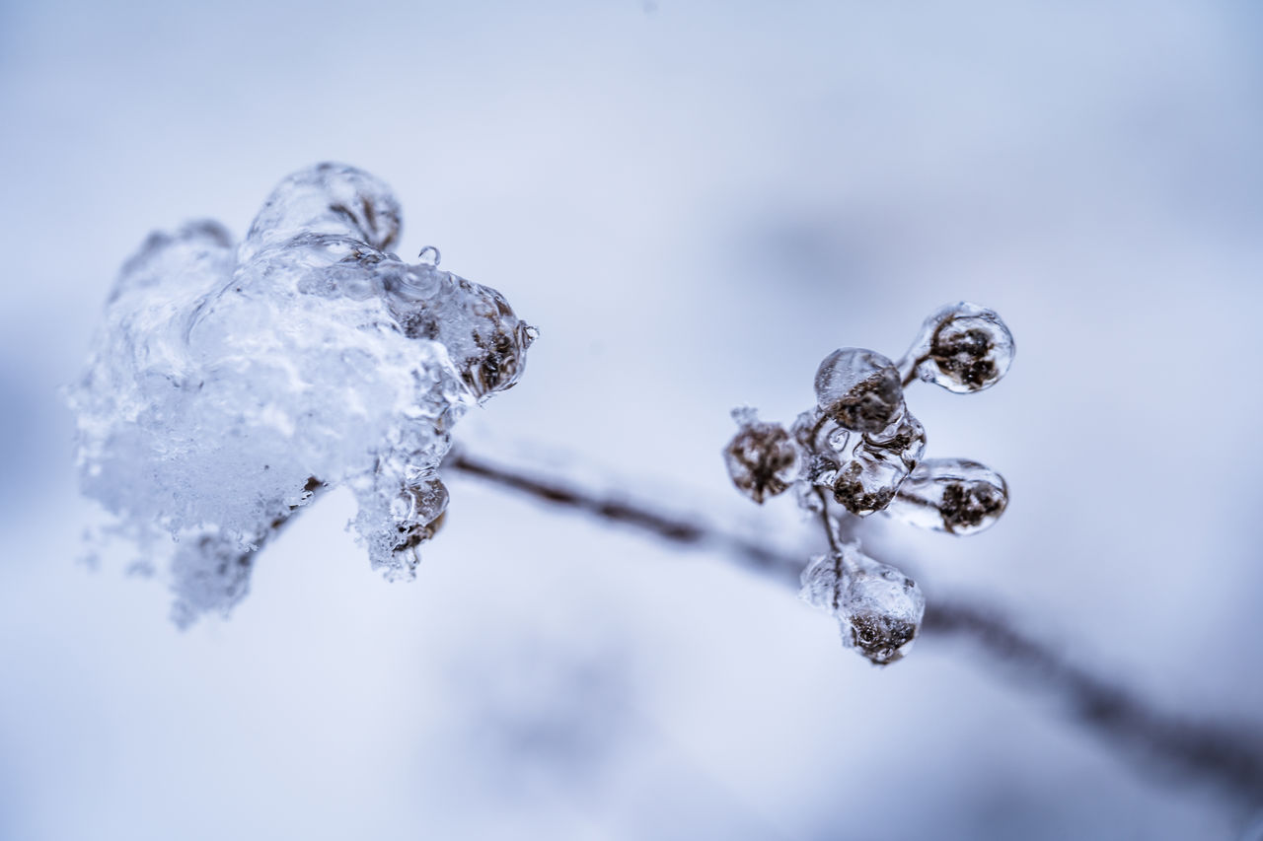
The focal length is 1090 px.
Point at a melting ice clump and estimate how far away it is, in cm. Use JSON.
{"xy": [285, 383], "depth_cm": 5.1}
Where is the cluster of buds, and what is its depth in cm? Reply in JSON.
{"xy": [878, 466], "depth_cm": 5.0}
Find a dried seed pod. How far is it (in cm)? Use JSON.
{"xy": [463, 324], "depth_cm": 5.1}
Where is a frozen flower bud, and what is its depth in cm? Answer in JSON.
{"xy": [326, 210], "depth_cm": 5.7}
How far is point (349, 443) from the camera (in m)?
0.050
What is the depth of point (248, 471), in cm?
5.2
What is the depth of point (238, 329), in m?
0.052
